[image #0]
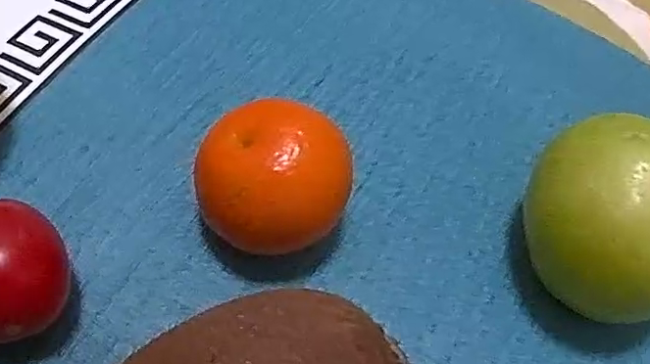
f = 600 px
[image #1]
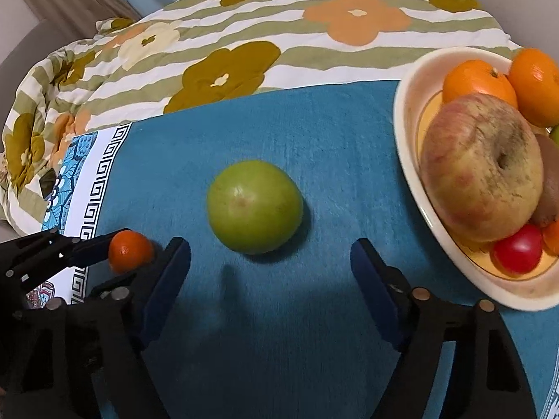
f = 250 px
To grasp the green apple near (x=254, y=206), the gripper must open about 49 mm.
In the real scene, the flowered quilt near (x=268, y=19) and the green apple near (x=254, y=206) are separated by 668 mm, point to point.
